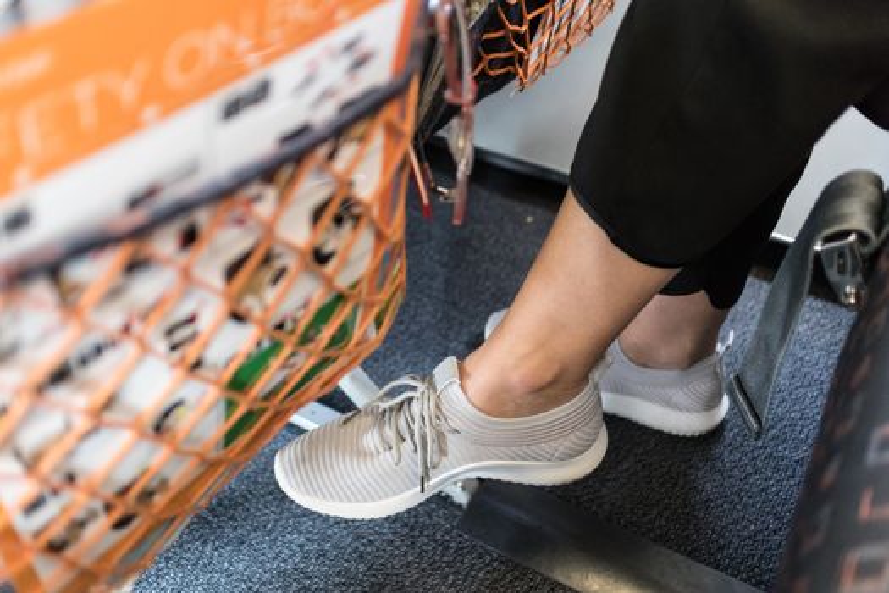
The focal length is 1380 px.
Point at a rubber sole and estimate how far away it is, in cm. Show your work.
Pixel: (454, 475)
Opposite edges: (295, 502), (600, 461)
Size in the image = sqrt((600 - 295)**2 + (502 - 461)**2) = 308 px
True size ~ 24.2 cm
Distance from the camera = focal length * true size / size in the image = 1380 * 24.2 / 308 = 108.4 cm
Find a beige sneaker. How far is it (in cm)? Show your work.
Pixel: (434, 449)
Opposite edges: (275, 470), (603, 426)
Size in the image = sqrt((603 - 275)**2 + (470 - 426)**2) = 331 px
True size ~ 25.3 cm
Distance from the camera = focal length * true size / size in the image = 1380 * 25.3 / 331 = 105.5 cm
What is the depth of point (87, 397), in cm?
66.9
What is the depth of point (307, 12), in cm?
65.1
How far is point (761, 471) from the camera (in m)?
1.21
